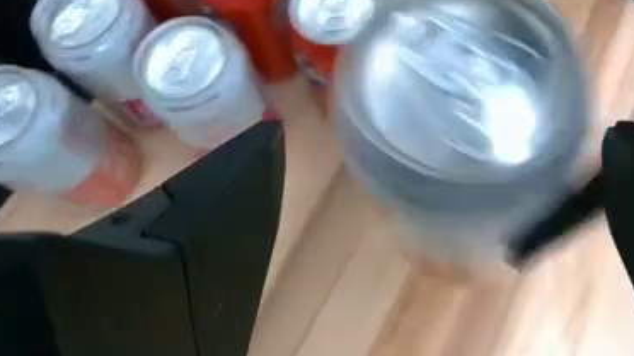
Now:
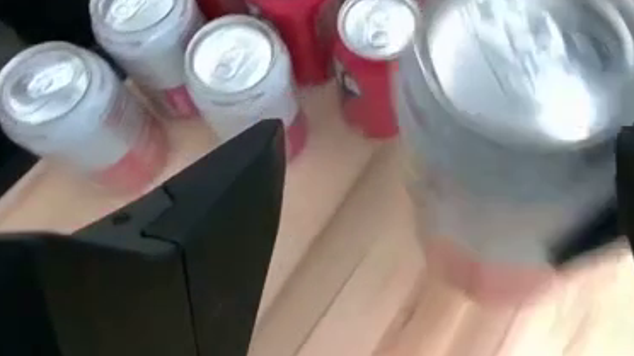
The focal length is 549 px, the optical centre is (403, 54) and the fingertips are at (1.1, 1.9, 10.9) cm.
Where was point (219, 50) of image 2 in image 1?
[169, 54]
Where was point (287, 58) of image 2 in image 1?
[243, 55]
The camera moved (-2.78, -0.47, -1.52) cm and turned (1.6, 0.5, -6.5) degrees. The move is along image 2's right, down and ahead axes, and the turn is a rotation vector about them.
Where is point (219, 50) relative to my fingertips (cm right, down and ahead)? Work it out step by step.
Same point in image 1: (169, 54)
Lens distortion: small
Corrected for the turn = (169, 54) rotated by (-1.6, -0.5, 6.5) degrees = (164, 42)
Shift in x = 164 - 219 = -55 px
Pixels from centre = 164 - 403 = -239 px
Depth = (focal length × move right - pixels from centre × move ahead) / shift = (549 × (-2.78) - (-239) × (-1.52)) / (-55) = (-1526.22 - 363.28) / (-55) = -1889.5 / (-55) = 34.4 cm
Right of the camera = (x - centre x) × depth / focal length = (219 - 403) × 34.4 / 549 = -11.5 cm
Down from the camera = (y - centre y) × depth / focal length = (50 - 54) × 34.4 / 549 = -0.3 cm
From the fingertips = (right, down, depth) - fingertips = (-11.5, -0.3, 34.4) - (1.1, 1.9, 10.9) = (-12.6, -2.2, 23.5) cm
Between the fingers? no
